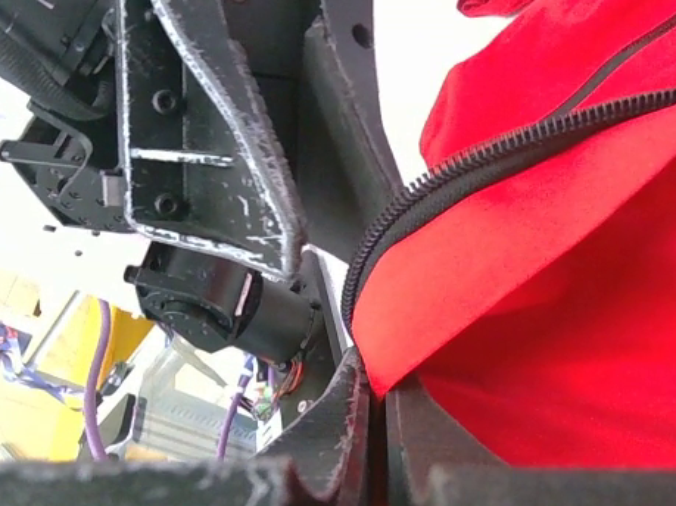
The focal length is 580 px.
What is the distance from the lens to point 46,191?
31.5 cm

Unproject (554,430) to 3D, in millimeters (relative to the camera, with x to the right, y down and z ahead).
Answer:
(61, 50, 154)

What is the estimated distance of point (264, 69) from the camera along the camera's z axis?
0.174m

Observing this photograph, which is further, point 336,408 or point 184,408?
point 184,408

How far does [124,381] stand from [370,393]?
0.815 meters

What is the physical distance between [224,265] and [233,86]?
0.289m

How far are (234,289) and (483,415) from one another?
298 millimetres

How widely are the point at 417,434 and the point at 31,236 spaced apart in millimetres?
377

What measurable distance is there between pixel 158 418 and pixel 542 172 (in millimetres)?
710

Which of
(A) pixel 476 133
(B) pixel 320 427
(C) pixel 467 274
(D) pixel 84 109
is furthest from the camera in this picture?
(A) pixel 476 133

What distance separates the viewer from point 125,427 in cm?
74.0

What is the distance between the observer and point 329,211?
0.169m

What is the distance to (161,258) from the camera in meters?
0.413

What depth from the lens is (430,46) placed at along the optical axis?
1.886ft

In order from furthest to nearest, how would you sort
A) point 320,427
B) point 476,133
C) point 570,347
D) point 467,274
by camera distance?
point 476,133
point 570,347
point 467,274
point 320,427

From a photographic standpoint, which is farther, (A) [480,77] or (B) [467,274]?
(A) [480,77]

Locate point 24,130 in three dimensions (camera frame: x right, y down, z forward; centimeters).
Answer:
(-16.1, -6.3, 31.2)

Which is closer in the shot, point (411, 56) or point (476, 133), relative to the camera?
point (476, 133)

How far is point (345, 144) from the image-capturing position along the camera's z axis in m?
0.158

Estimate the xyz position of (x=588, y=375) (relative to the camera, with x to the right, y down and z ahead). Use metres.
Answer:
(0.075, 0.037, 0.164)

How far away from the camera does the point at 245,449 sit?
0.487 m

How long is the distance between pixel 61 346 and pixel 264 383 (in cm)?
189.4

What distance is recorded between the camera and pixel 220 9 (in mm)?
158
